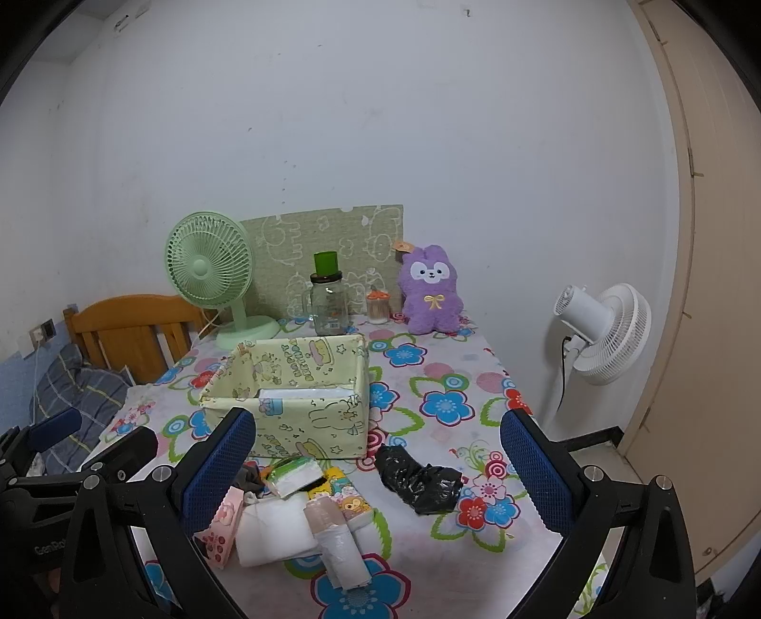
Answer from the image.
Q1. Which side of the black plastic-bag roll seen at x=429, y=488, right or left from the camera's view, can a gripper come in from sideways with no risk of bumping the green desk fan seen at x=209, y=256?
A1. Right

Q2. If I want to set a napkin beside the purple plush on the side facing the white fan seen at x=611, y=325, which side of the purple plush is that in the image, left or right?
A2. Right

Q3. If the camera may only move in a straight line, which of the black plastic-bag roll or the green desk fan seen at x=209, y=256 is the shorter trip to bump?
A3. The black plastic-bag roll

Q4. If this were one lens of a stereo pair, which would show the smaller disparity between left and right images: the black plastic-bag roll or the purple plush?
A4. The purple plush

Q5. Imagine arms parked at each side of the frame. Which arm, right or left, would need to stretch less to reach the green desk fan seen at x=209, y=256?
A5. Left

